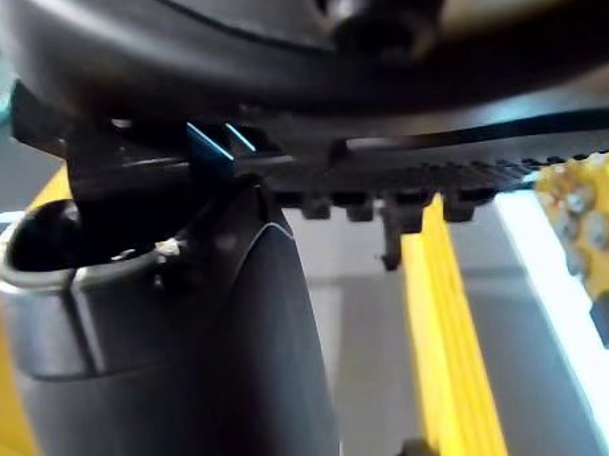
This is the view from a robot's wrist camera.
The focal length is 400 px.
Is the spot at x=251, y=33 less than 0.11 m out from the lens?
yes
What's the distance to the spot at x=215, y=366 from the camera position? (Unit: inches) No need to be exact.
2 in
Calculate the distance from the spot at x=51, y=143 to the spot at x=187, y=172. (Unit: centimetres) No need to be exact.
3 cm
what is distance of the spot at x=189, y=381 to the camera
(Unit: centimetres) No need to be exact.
5 cm
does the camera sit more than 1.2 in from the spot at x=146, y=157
yes
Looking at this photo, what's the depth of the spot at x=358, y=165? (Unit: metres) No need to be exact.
0.07 m
